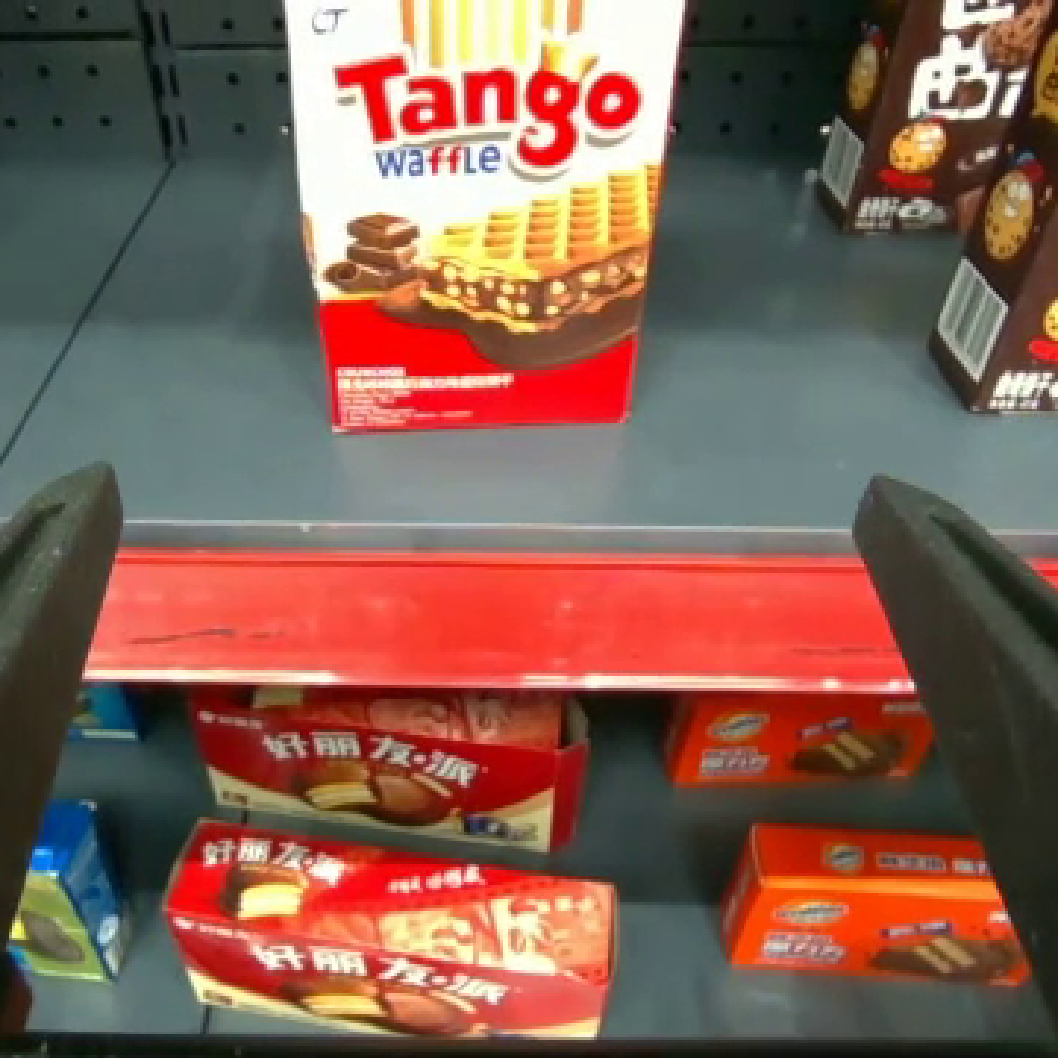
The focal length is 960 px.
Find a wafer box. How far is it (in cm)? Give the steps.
Position in the image: (486, 204)
Opposite edges: (304, 217), (656, 217)
Size in the image = 656 - 304 = 352 px
Actual size: about 11.0 cm
Depth = focal length * actual size / size in the image = 960 * 11.0 / 352 = 30.0 cm
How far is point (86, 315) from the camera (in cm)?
39.2
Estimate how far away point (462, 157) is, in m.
0.281
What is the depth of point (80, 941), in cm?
57.1
